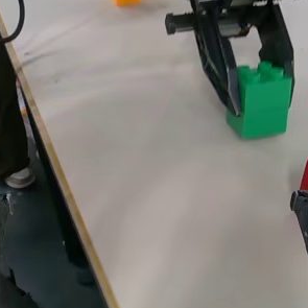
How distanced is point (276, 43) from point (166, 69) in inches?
4.28

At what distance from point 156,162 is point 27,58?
213mm

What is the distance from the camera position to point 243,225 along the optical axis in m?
0.224

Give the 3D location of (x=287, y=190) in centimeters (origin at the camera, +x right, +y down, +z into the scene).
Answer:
(7.8, 2.2, 24.4)

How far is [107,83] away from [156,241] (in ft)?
0.604

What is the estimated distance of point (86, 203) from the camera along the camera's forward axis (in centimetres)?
24.5

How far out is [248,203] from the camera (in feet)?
0.780

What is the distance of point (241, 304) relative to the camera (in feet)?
0.611

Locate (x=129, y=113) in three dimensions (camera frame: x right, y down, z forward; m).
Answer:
(-0.020, -0.031, 0.319)

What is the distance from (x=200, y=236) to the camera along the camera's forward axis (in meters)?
0.220

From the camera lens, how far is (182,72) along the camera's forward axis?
0.366 meters

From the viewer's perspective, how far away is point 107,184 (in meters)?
0.257

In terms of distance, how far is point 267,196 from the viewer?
241 millimetres

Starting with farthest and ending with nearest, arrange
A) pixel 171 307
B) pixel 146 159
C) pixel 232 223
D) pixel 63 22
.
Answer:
pixel 63 22
pixel 146 159
pixel 232 223
pixel 171 307

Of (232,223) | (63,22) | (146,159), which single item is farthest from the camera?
(63,22)

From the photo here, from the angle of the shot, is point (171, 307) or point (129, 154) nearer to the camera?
point (171, 307)

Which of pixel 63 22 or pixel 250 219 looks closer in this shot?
pixel 250 219

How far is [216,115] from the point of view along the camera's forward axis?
308 millimetres

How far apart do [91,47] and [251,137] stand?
8.44 inches

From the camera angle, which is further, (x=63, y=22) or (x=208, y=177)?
(x=63, y=22)

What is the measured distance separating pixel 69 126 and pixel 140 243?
0.426 feet

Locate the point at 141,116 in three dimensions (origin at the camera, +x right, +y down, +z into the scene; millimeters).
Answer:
(-10, -28, 314)

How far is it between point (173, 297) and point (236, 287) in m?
0.030
